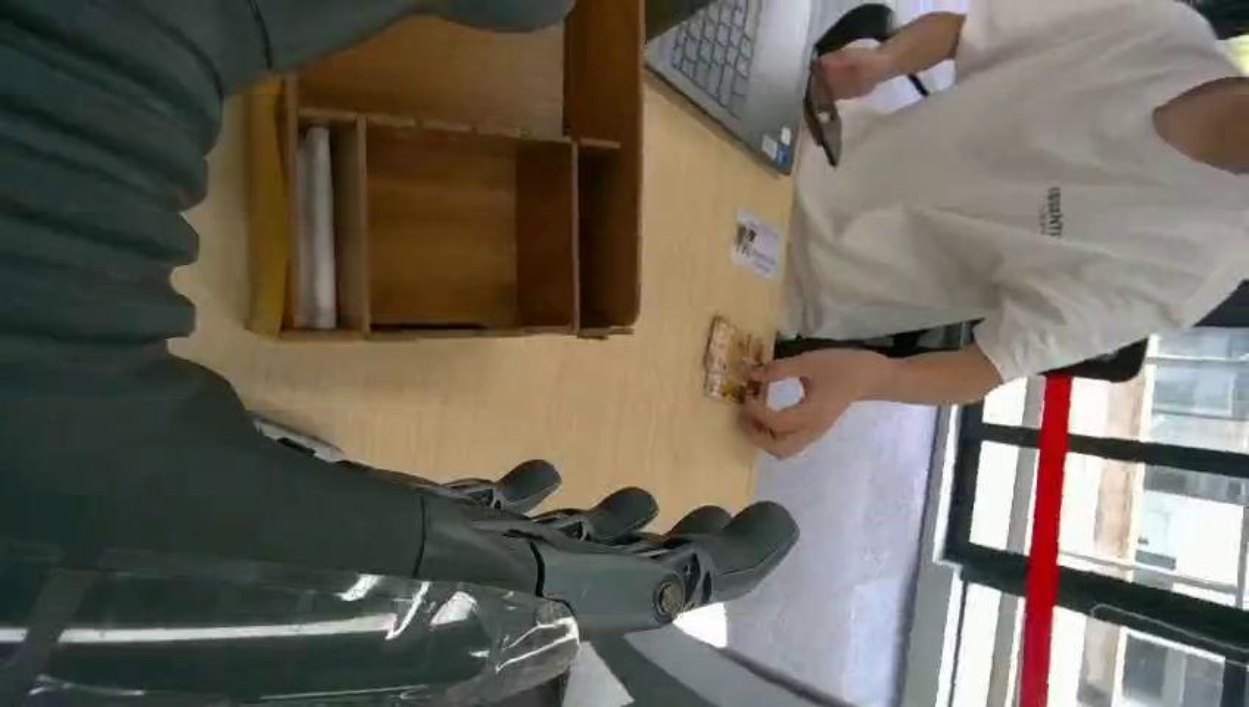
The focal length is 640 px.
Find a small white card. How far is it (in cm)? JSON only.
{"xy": [756, 242], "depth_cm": 67.3}
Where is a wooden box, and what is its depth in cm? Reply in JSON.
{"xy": [497, 102], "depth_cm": 36.0}
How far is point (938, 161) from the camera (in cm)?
101.6
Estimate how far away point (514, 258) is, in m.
0.363
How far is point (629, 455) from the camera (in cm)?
54.7
